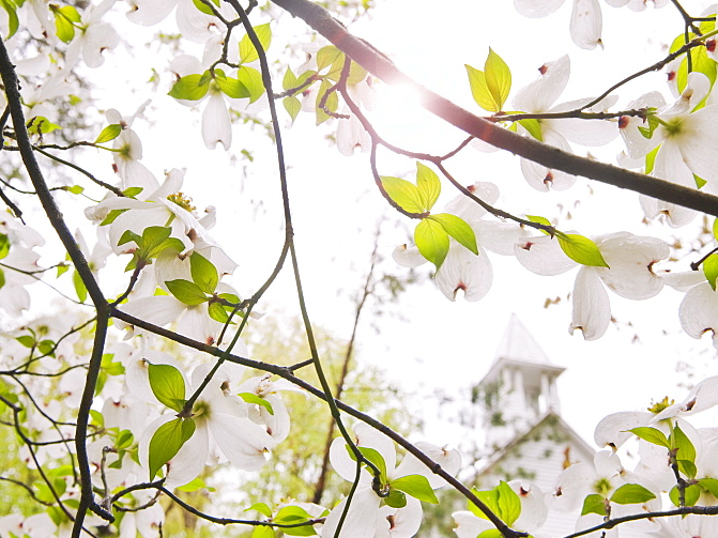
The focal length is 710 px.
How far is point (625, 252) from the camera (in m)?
0.412
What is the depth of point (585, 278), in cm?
41.5
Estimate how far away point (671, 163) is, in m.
0.424
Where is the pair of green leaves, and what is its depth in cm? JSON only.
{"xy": [171, 428], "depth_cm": 40.9}
